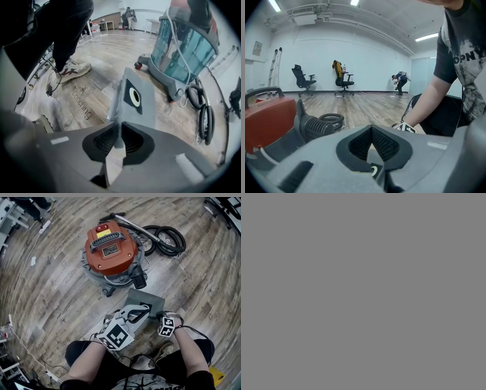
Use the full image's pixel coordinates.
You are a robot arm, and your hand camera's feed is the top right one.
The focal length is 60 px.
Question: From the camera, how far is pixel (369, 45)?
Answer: 251.4 cm.

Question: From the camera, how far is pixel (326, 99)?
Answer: 156.1 cm.

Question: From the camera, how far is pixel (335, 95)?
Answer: 202.2 cm.

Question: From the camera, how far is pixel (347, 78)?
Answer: 245.7 cm.

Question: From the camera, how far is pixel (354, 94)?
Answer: 243.5 cm.

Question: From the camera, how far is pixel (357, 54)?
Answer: 244.6 cm.

